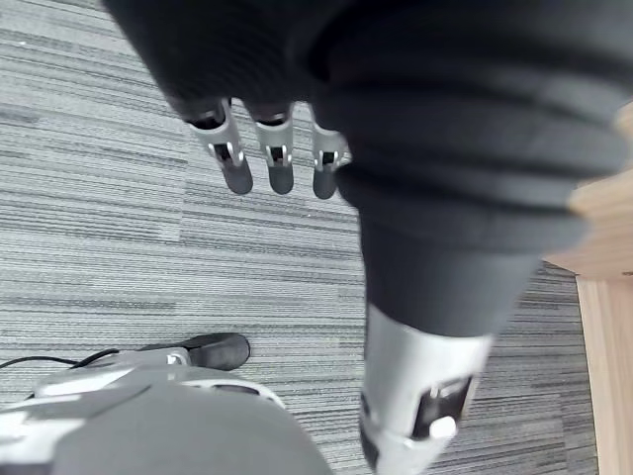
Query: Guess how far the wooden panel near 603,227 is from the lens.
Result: 63.1 cm, roughly.
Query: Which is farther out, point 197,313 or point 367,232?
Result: That would be point 197,313.
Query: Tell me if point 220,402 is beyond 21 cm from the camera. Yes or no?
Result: no
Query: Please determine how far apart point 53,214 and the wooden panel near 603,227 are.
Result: About 105.0 cm apart.
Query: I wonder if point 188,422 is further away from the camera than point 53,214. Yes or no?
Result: no
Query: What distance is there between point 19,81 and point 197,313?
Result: Estimated: 50.6 cm.
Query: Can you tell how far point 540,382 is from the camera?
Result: It's roughly 77.4 cm from the lens.
